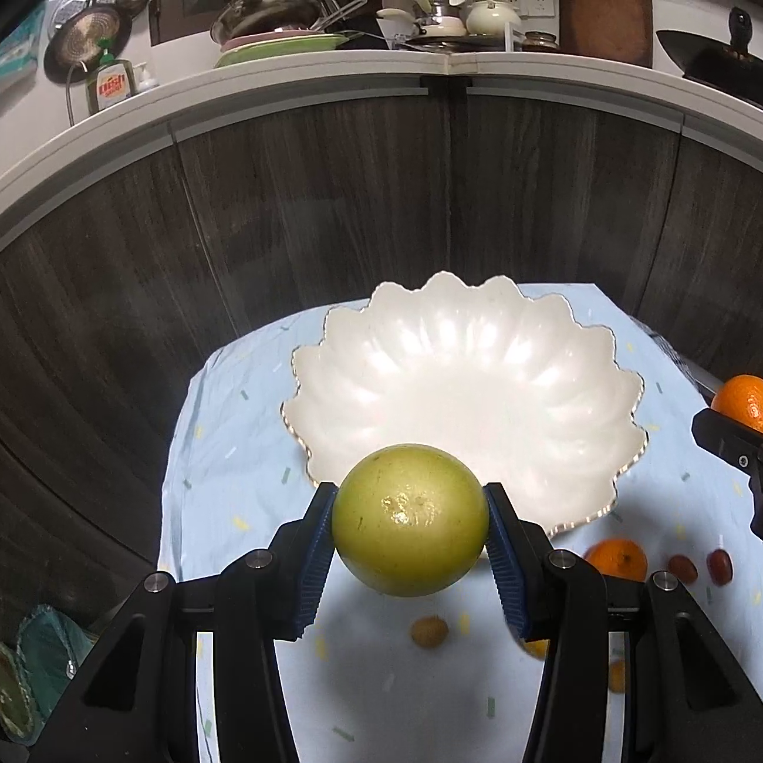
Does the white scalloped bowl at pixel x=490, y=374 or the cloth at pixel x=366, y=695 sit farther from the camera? The white scalloped bowl
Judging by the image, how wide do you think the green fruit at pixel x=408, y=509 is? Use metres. 0.042 metres
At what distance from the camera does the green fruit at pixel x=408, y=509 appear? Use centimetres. 8.4 centimetres
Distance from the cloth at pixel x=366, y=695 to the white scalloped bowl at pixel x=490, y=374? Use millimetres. 295 millimetres
